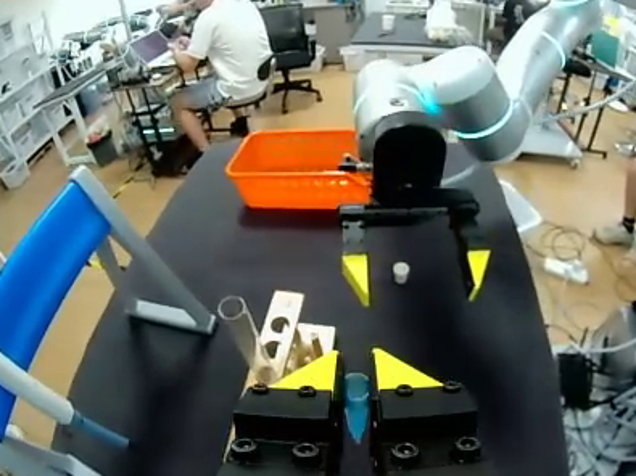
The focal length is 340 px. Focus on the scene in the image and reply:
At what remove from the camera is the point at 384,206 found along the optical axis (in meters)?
0.316

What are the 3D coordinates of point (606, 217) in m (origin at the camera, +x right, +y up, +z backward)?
(1.693, 0.104, -1.494)

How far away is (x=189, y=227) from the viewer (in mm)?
624

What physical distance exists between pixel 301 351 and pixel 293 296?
0.069 meters

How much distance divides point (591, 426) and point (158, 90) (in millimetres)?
3460

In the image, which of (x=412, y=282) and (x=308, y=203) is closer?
(x=412, y=282)

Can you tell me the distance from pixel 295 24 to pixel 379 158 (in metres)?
3.112

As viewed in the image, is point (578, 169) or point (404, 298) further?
point (578, 169)

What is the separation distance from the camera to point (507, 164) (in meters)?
1.910

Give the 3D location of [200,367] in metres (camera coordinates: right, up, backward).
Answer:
(-0.162, -0.175, -0.422)

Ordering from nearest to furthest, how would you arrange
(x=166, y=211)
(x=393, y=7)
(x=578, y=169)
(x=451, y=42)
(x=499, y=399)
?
(x=499, y=399)
(x=166, y=211)
(x=451, y=42)
(x=578, y=169)
(x=393, y=7)

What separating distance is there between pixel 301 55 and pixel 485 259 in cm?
283.5

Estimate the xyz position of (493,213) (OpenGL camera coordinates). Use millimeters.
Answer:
(318, 44, -564)

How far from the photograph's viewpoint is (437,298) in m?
0.459

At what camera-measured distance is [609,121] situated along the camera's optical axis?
235.7 centimetres

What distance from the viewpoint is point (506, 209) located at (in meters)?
0.565

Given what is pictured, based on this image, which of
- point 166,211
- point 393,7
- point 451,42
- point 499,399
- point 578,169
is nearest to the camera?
point 499,399

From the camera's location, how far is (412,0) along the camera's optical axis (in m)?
2.945

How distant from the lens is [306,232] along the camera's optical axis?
58.2cm

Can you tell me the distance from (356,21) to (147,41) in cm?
258.4

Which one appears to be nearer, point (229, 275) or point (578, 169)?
point (229, 275)

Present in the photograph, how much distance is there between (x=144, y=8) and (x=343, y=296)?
21.257ft

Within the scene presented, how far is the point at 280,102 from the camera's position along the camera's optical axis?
9.517 ft
